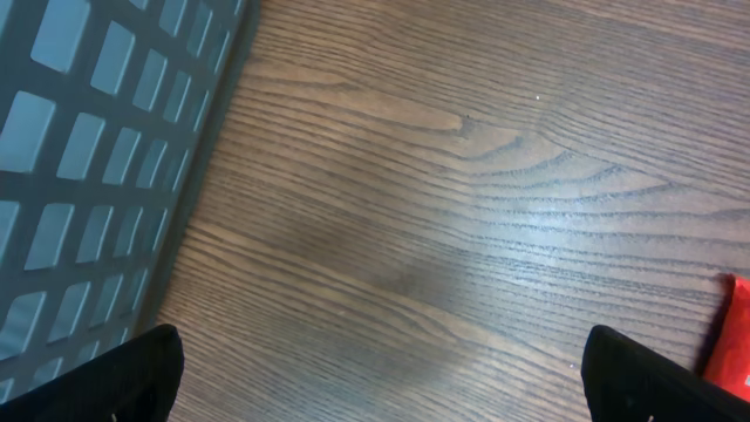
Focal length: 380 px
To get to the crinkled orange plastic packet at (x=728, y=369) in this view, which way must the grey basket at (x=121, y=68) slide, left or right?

right

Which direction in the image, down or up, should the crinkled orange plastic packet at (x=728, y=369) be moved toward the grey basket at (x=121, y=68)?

up

